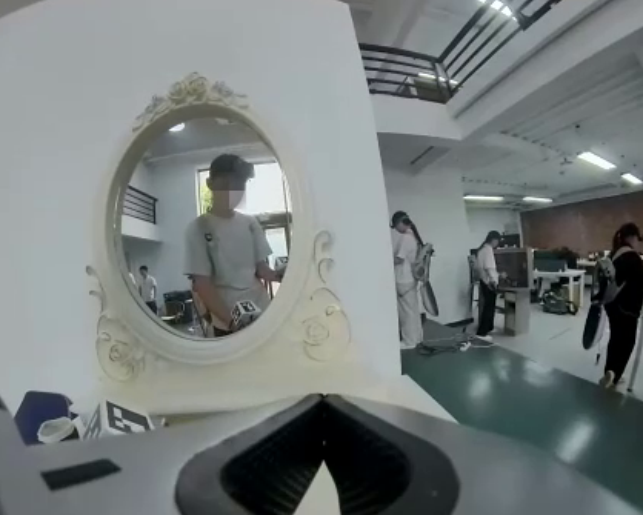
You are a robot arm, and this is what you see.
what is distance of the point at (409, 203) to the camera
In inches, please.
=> Around 132.1in.
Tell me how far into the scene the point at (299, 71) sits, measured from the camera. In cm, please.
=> Depth: 53.0cm.
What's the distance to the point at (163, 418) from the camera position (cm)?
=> The camera is 36.4cm from the point at (163, 418).
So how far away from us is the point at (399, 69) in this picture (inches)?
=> About 88.7in.
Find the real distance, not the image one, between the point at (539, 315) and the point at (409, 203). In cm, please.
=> About 297.3cm.
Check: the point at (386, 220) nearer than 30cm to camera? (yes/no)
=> No.
